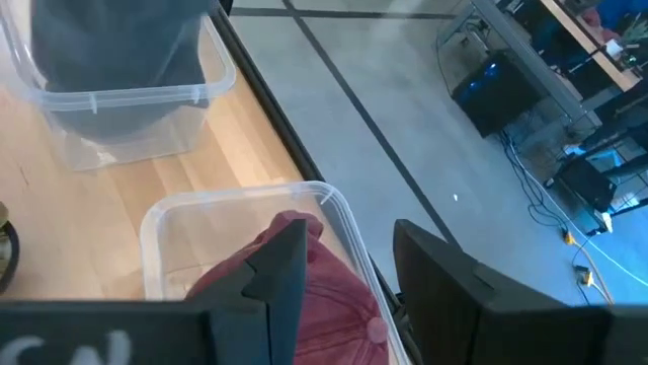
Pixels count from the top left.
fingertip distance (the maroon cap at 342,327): 6.3 in
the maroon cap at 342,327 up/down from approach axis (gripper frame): 5.1 in down
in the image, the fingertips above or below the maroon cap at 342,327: above
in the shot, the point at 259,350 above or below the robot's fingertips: below
